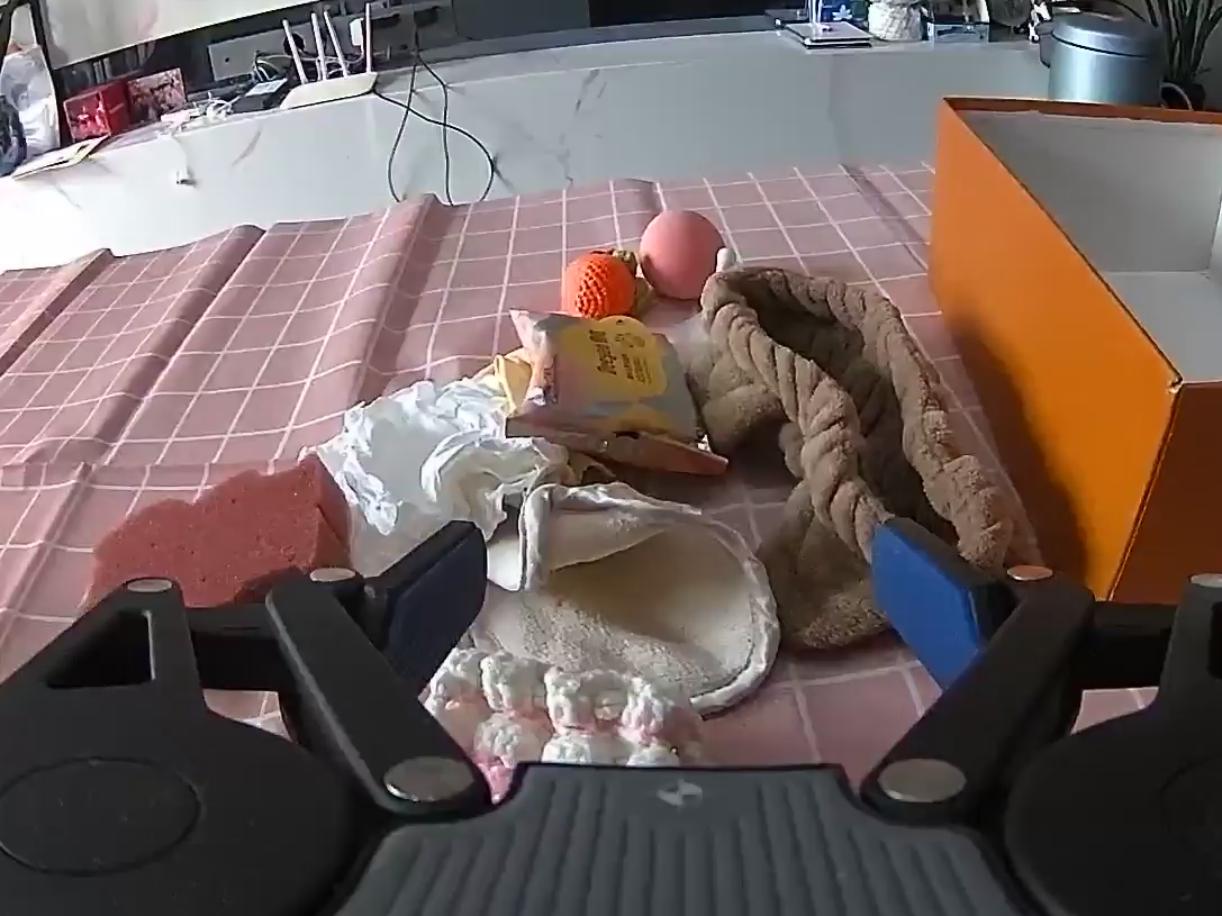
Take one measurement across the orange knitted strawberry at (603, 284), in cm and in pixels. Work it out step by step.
Actual size ≈ 4.2 cm
Edges: (562, 284), (636, 284)
Apparent size = 636 - 562 = 74 px
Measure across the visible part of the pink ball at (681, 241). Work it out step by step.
Actual size ≈ 5.3 cm
Edges: (663, 294), (693, 211)
Apparent size = √((693 - 663)² + (294 - 211)²) = 88 px
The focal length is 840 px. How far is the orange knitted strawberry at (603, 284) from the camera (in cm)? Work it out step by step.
Distance from the camera = focal length × actual size / apparent size = 840 × 4.2 / 74 = 47.7 cm
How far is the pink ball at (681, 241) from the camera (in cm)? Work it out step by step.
Distance from the camera = focal length × actual size / apparent size = 840 × 5.3 / 88 = 50.6 cm
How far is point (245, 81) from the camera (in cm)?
169.5
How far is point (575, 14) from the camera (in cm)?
174.4
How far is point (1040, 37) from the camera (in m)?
1.602
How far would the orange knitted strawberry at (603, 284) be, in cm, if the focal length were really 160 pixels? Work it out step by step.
Distance from the camera = focal length × actual size / apparent size = 160 × 4.2 / 74 = 9.1 cm
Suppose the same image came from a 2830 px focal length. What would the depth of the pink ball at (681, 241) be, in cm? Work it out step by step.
Distance from the camera = focal length × actual size / apparent size = 2830 × 5.3 / 88 = 170.4 cm
